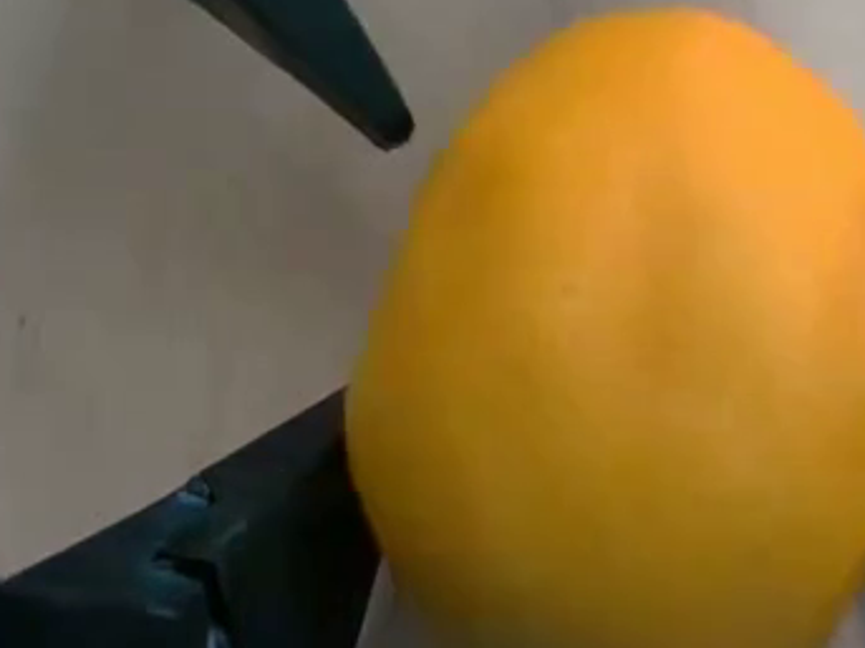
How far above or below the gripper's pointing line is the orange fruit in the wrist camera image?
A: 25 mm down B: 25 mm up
B
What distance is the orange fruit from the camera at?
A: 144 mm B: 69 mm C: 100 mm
B
